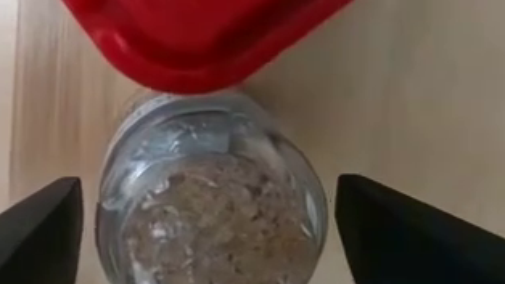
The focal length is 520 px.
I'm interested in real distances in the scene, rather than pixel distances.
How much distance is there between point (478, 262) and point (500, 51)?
0.088 m

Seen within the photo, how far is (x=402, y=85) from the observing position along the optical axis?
0.142 m

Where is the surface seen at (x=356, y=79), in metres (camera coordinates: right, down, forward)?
(0.025, -0.016, 0.138)

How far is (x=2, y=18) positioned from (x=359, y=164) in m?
0.098

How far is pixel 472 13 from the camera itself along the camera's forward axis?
0.462 feet

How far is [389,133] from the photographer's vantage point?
0.474 feet

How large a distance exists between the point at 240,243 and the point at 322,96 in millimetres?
69

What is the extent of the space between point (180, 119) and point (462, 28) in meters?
0.088

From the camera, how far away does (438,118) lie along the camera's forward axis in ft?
0.480

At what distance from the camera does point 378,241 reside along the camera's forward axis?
0.095 metres

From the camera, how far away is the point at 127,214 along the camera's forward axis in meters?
0.075

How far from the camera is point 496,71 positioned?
14.7cm

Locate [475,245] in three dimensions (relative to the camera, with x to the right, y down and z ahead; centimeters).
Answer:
(3.0, 1.4, 7.9)

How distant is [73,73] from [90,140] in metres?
0.018

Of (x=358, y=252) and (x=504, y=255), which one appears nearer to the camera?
(x=504, y=255)

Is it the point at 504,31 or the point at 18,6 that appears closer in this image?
the point at 18,6

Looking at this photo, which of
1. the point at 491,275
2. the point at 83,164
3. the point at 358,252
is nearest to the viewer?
the point at 491,275

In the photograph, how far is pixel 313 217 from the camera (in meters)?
0.082

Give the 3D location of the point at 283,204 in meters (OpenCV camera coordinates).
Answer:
(0.004, 0.009, 0.078)

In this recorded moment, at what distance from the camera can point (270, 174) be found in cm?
7.8

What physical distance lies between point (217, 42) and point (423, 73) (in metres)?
0.106

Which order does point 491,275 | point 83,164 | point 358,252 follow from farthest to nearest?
point 83,164 → point 358,252 → point 491,275
